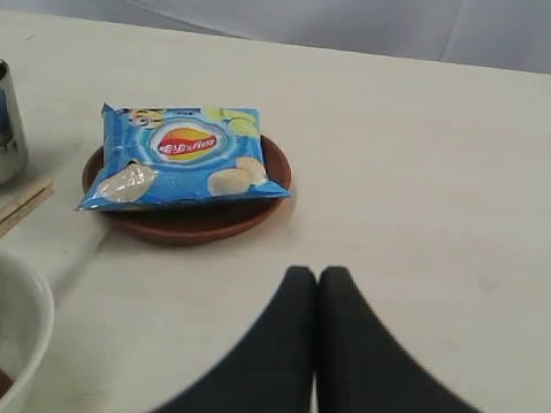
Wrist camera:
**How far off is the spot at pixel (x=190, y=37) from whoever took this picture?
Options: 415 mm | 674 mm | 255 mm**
674 mm

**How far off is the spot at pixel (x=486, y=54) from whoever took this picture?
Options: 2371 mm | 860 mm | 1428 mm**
860 mm

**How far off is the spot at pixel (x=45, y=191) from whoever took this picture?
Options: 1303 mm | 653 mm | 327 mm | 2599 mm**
327 mm

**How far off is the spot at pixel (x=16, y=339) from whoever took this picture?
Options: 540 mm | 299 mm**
299 mm

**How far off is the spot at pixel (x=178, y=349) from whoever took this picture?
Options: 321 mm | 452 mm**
321 mm

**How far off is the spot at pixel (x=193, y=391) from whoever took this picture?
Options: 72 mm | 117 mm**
72 mm

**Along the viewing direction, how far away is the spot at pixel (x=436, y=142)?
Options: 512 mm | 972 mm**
512 mm

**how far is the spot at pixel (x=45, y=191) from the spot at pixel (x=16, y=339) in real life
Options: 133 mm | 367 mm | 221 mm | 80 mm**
80 mm

